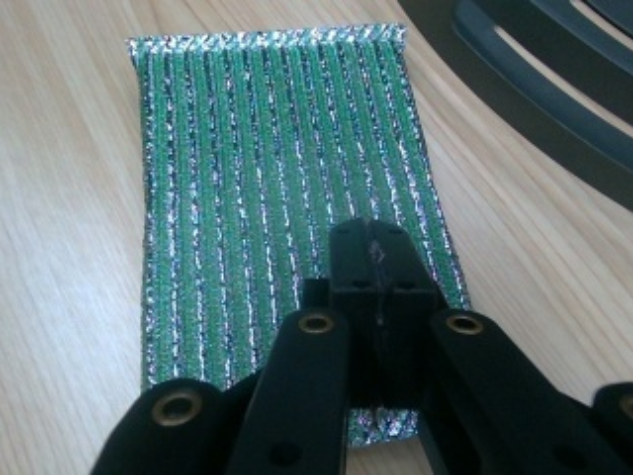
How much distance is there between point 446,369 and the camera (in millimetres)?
66

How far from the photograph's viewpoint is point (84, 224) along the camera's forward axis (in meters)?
0.13

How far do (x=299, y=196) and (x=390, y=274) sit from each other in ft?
0.16

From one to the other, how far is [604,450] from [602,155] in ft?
0.41

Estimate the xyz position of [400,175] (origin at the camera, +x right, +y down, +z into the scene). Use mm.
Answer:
(26, -19, 130)

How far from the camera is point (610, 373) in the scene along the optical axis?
4.82 inches

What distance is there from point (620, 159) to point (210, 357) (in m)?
0.15

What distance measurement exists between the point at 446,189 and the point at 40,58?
151mm

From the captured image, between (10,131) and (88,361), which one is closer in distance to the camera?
(88,361)

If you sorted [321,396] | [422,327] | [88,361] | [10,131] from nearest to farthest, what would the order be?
1. [321,396]
2. [422,327]
3. [88,361]
4. [10,131]

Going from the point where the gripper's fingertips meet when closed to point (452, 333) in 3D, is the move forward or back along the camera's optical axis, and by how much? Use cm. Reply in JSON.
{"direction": "back", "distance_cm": 4.2}

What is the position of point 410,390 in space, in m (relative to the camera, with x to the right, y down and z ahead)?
(0.018, 0.029, 0.080)

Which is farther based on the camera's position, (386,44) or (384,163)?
(386,44)

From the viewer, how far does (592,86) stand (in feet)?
0.53

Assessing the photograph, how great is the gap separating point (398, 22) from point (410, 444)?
143 mm

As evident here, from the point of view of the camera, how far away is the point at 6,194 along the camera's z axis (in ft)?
0.44

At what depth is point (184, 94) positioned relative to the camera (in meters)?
0.14

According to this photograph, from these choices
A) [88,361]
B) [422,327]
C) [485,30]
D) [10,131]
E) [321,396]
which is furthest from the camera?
[485,30]

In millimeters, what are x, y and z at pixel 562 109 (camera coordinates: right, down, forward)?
(91, -47, 157)

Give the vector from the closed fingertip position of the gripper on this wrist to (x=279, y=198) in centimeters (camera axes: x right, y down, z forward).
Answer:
(-2.1, -1.7, 1.0)

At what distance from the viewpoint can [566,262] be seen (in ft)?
0.44

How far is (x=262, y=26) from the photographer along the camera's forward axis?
6.52 inches

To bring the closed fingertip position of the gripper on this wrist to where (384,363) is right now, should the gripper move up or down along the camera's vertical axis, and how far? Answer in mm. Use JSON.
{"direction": "down", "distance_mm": 17}

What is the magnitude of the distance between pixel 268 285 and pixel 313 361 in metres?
0.04

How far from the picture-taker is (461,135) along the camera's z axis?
5.96 inches

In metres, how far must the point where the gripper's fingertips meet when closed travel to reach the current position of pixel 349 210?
0.02

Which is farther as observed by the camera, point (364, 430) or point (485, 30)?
point (485, 30)
